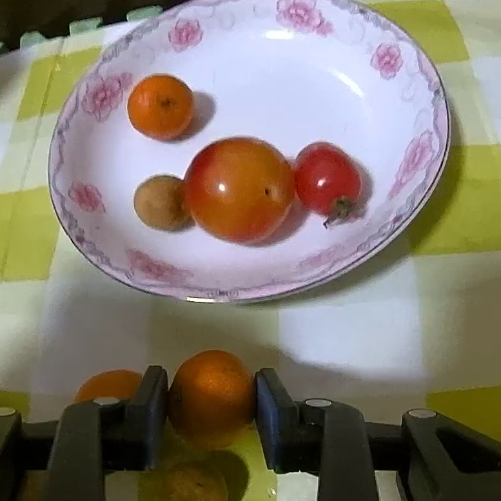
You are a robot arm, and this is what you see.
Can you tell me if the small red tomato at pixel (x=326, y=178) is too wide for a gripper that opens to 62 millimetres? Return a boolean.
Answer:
False
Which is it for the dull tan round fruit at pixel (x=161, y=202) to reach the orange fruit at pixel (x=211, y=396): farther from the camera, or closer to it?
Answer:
closer
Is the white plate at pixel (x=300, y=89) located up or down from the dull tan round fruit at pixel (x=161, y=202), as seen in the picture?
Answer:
up
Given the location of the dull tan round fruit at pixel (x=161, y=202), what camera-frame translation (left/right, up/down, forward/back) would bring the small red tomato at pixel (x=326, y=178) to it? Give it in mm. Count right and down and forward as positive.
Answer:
(-66, +8, +19)
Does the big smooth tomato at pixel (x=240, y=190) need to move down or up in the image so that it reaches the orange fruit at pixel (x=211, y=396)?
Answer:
down
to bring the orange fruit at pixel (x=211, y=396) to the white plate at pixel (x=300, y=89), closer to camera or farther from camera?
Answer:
farther
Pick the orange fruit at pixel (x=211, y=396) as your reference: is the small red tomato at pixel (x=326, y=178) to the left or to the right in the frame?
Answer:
right
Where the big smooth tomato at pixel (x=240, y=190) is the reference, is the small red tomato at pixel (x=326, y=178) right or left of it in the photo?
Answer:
right
